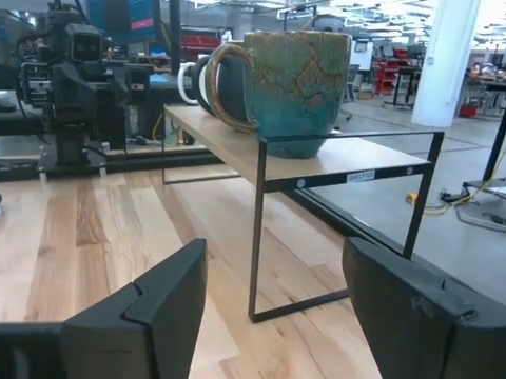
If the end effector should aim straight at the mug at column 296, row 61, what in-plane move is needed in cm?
right by 3.5 and up by 5.7
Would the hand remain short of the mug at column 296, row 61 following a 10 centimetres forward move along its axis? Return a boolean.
true
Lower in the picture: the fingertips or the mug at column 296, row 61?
the fingertips
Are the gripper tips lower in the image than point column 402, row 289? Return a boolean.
false
